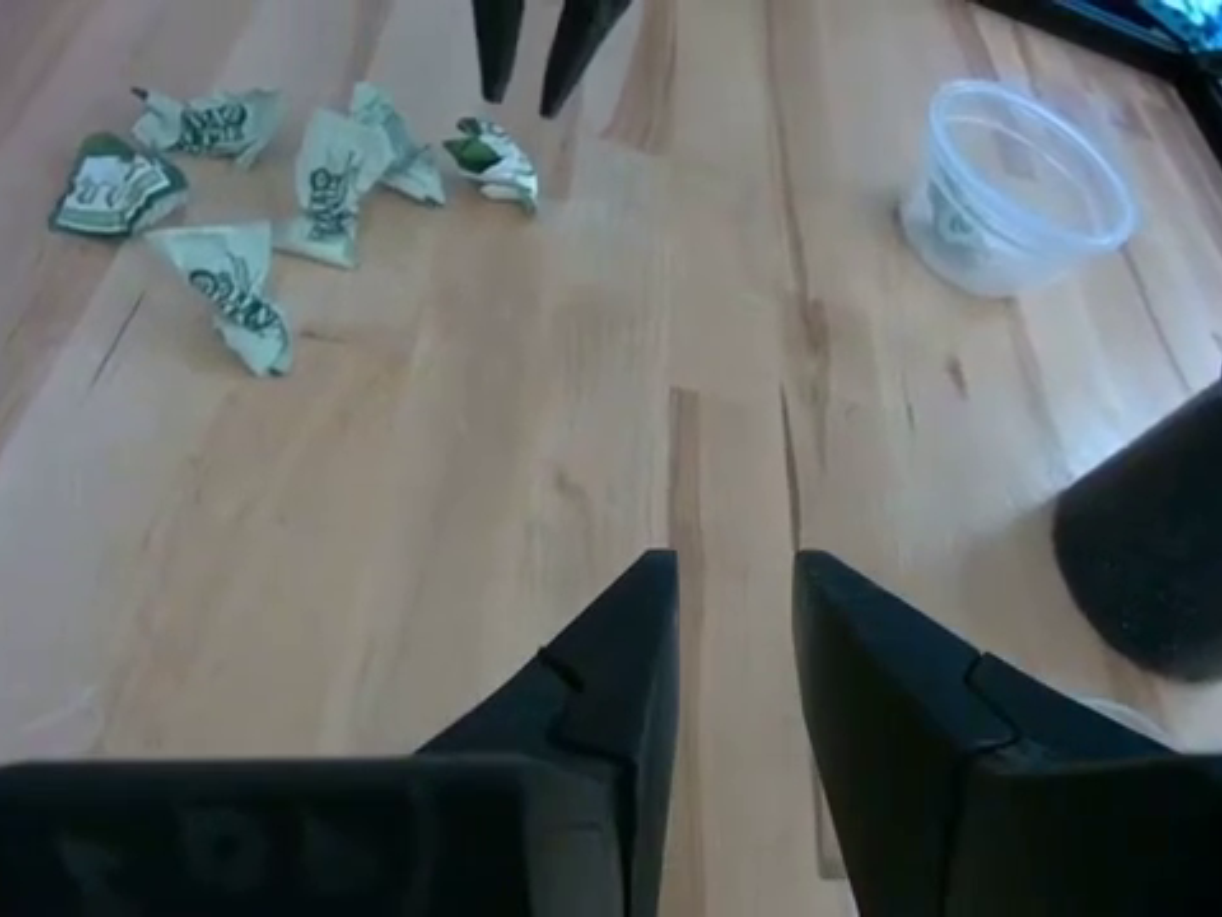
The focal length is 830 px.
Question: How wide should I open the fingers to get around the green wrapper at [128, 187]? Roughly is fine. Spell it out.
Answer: Thirty millimetres

